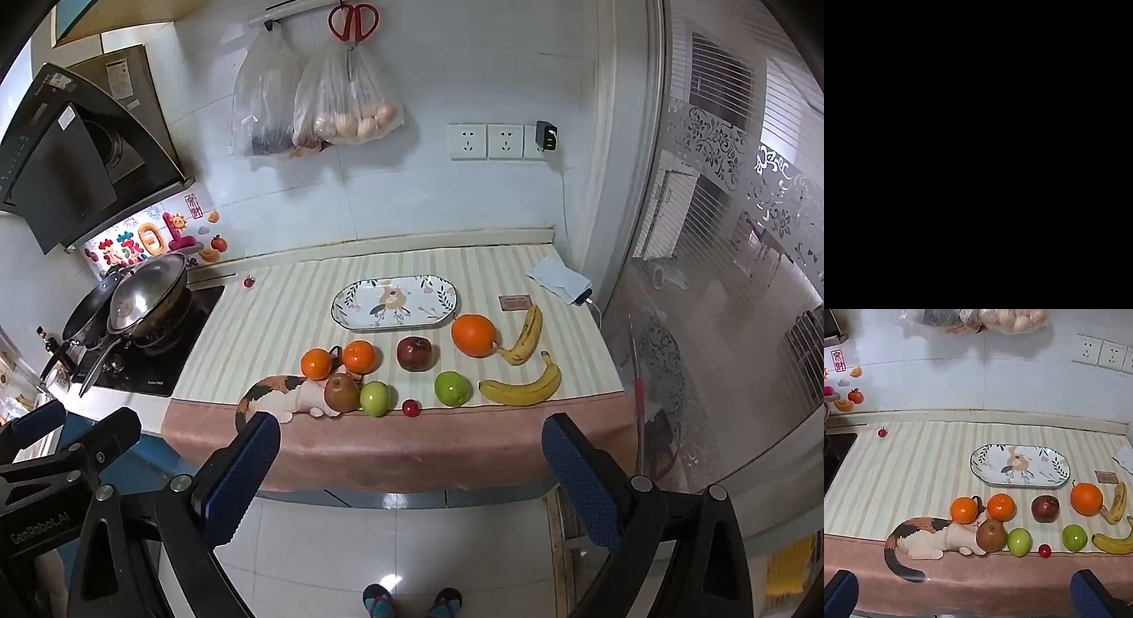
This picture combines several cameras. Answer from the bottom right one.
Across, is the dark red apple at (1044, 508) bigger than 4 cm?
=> yes
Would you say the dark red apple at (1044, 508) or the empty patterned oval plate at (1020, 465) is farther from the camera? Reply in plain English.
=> The empty patterned oval plate is more distant.
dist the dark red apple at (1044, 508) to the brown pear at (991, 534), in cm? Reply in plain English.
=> Straight line: 13.9 cm.
